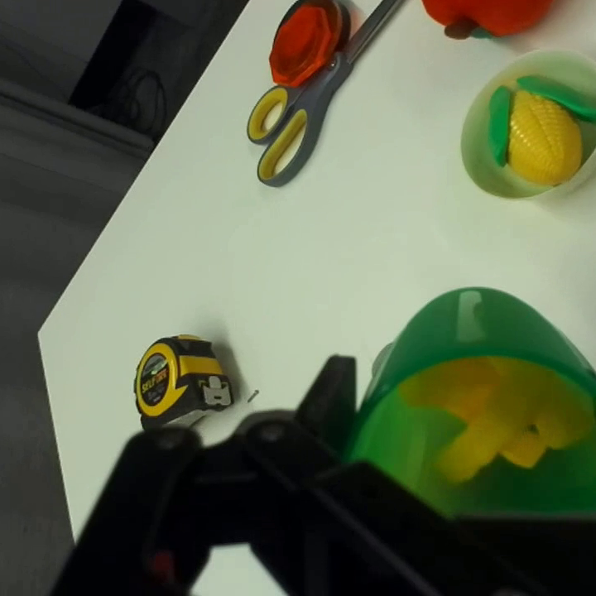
The tape measure: how wide? Reply in plain English.
Answer: To grasp the tape measure, the gripper must open about 74 mm.
Guess how far the tape measure is from the lens. Reply in plain English.
Answer: The camera sees the tape measure at a depth of 454 mm.
Checking: how far is the cup from my camera right now? Reply in plain English.
Answer: The camera is separated from the cup by 155 mm.
